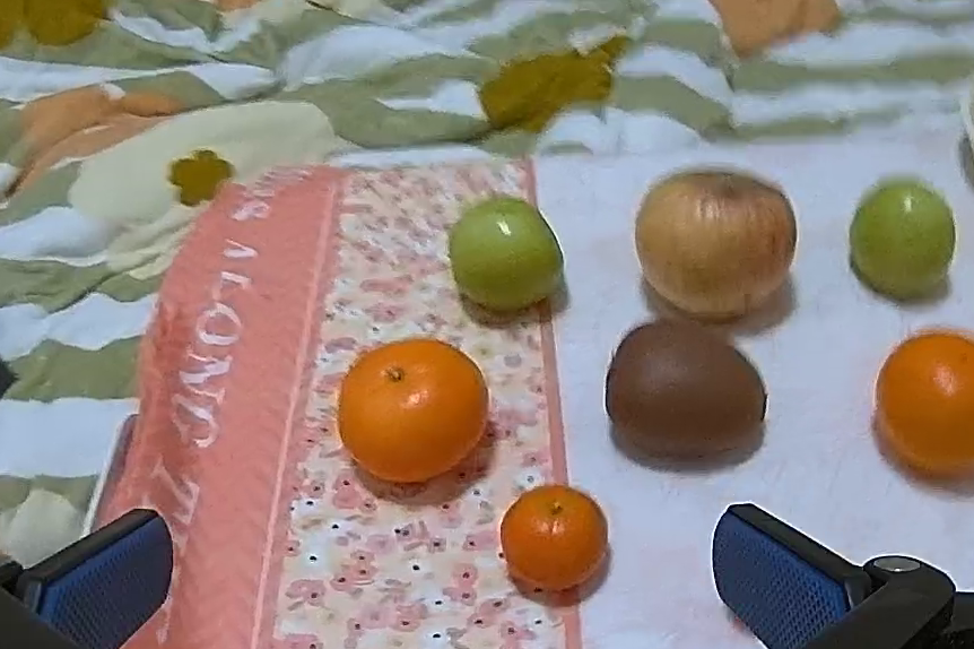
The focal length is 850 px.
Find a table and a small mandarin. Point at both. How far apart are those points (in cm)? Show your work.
Table: pixel (672, 623), depth ≈ 27.3 cm
Small mandarin: pixel (554, 538), depth ≈ 27.6 cm
Offset across the image ≈ 5.3 cm
Depth offset = 27.6 − 27.3 = 0.3 cm
Distance = √(offset across the image² + depth offset²) = √(5.3² + 0.3²) = 5.3 cm
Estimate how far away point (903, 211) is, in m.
0.35
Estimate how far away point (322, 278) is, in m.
0.43
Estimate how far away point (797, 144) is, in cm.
47.1
